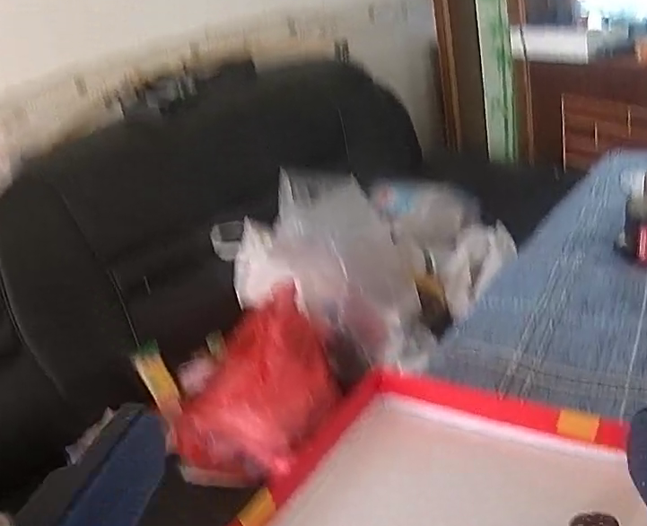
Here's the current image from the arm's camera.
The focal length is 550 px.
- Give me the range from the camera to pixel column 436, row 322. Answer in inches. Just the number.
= 36.1
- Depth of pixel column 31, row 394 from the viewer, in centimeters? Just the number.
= 83.4
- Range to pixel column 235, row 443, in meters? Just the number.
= 0.681
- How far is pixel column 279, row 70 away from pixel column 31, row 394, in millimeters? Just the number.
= 876
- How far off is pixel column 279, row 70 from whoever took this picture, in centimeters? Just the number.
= 124.1
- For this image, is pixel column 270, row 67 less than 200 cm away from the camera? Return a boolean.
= True
